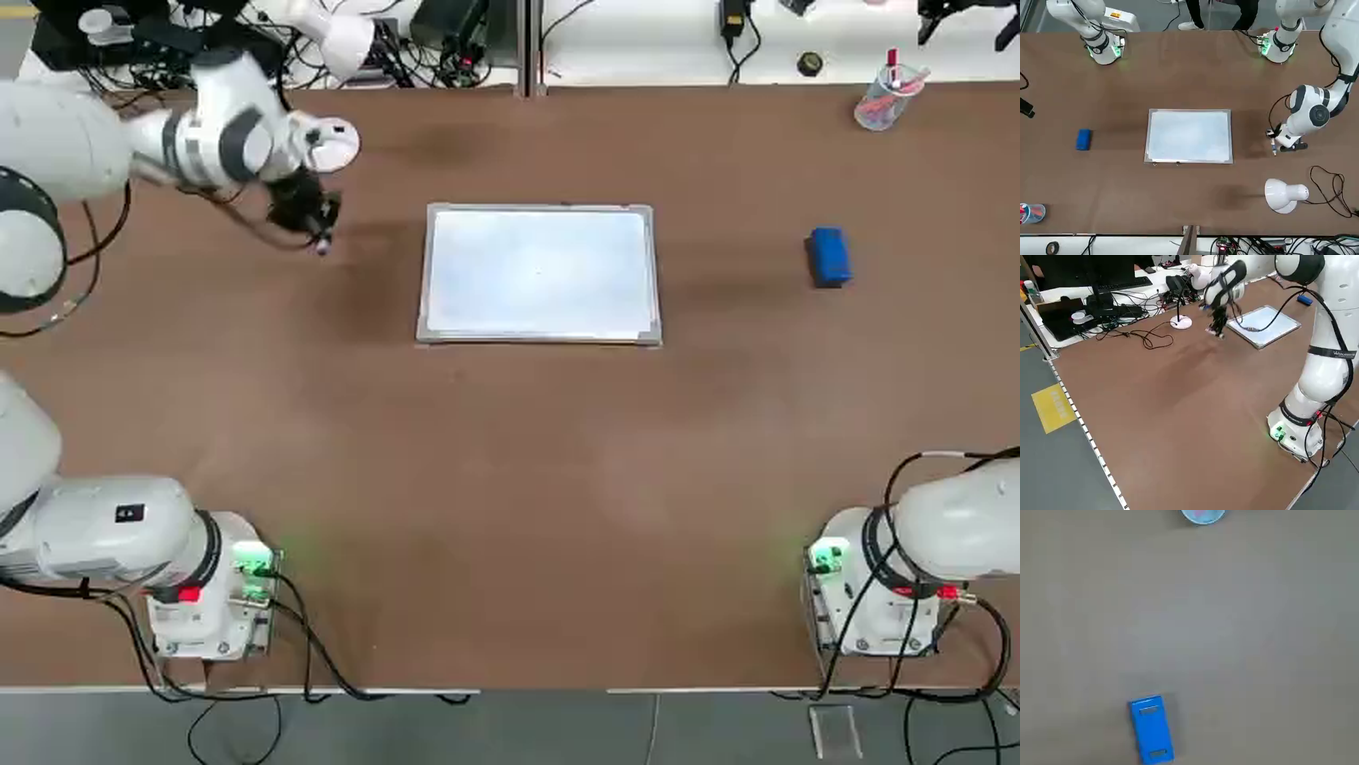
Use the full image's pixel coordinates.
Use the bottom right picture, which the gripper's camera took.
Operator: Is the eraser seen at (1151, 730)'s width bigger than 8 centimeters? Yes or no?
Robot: No
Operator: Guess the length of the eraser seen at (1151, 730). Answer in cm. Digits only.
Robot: 11.1
